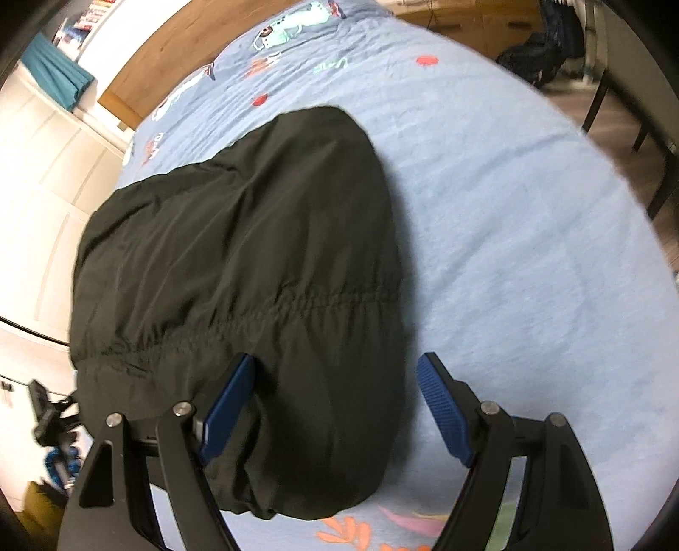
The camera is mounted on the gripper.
Q: Estimate depth: the jacket at pixel (238, 262). No need to be exact.
A: Approximately 14 cm.
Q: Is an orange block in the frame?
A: No.
Q: How do pixel (509, 446) and pixel (458, 403) compare, which is closer to the camera?
A: Pixel (509, 446).
